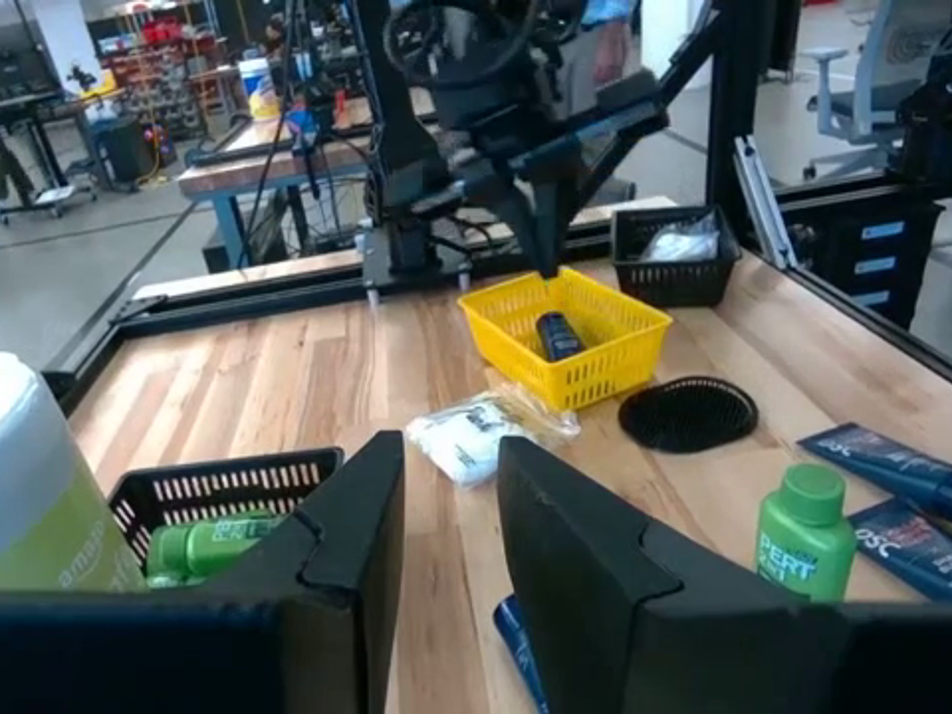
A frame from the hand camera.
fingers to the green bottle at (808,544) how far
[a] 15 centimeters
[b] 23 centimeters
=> [b]
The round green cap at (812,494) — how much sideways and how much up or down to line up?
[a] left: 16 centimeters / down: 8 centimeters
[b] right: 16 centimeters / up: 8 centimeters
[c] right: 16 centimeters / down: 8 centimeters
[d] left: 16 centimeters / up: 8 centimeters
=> [c]
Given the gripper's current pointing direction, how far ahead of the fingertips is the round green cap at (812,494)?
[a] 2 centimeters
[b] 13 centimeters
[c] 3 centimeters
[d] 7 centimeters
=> [b]
